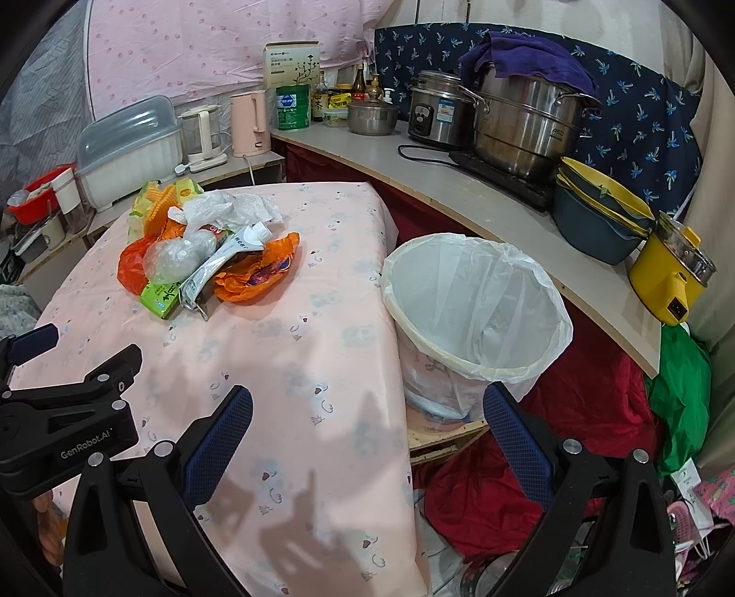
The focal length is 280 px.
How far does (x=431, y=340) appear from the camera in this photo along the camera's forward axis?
550mm

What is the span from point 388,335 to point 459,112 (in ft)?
2.521

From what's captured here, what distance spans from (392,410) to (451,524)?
70.9cm

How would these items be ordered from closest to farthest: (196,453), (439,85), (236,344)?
1. (196,453)
2. (236,344)
3. (439,85)

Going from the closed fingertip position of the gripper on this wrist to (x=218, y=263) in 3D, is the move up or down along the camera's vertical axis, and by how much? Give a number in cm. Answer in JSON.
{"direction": "up", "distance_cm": 8.8}

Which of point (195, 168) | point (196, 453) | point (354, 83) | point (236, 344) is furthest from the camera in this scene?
point (354, 83)

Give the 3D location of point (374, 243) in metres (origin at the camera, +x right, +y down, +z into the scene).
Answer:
(0.007, -0.098, 0.419)

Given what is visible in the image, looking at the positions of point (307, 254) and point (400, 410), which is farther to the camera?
point (307, 254)

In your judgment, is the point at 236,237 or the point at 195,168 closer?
the point at 236,237

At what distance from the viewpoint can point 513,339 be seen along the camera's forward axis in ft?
1.372

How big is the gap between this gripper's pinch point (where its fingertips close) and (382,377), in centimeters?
14.0

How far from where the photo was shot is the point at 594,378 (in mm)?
433

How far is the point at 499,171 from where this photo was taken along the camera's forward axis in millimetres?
557

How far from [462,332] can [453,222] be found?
210 millimetres

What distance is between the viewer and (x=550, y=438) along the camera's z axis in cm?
6.9

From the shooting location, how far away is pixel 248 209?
381 mm

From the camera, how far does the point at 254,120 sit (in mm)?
754

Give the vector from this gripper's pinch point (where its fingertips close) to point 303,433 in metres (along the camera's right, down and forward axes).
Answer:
(-0.056, 0.069, 0.091)

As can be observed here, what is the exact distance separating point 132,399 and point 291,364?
0.624 feet

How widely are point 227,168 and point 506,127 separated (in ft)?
2.664

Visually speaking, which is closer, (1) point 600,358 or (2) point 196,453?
(2) point 196,453

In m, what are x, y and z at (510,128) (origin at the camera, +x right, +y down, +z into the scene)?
(0.312, -0.400, 0.481)

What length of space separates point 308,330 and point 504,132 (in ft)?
1.948

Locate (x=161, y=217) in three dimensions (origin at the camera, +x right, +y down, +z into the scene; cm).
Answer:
(-29.1, -12.8, 30.7)

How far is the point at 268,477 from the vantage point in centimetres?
18.9

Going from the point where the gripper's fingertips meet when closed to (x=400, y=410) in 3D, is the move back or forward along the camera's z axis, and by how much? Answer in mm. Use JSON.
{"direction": "forward", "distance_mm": 119}

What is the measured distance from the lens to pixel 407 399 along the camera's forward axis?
36.0 cm
